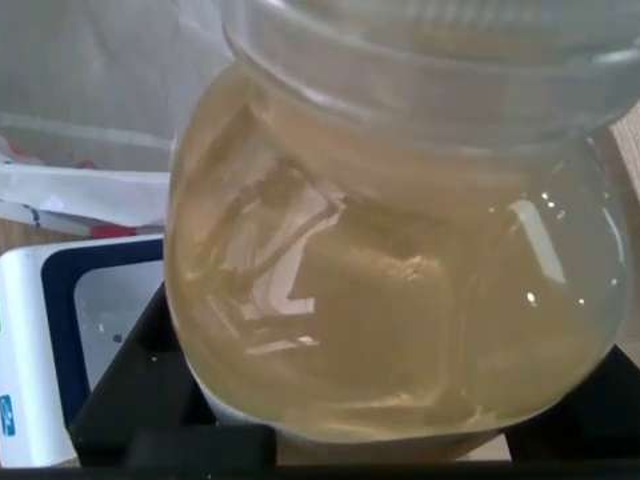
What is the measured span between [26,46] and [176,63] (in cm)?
9.4

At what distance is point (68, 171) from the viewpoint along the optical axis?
178mm

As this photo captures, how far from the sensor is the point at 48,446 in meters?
0.157

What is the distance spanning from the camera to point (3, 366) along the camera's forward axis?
0.561 ft

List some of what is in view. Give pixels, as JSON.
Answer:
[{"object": "bottle", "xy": [399, 267]}]

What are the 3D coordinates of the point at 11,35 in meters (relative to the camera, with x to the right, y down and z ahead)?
(-0.181, -0.120, 0.242)

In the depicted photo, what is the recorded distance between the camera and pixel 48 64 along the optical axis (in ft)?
0.820

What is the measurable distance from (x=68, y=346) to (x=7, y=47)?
0.188m

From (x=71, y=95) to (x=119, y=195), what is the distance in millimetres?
110

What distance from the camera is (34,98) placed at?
0.243m

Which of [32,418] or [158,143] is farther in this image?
[158,143]

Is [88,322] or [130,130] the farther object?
[130,130]

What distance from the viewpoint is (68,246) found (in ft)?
0.602

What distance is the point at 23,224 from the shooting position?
0.706ft

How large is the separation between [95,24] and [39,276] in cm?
18.5

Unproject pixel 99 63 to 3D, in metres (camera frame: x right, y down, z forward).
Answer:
(-0.141, -0.113, 0.268)

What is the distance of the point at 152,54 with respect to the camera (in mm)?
295

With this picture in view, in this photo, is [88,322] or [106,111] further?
[106,111]
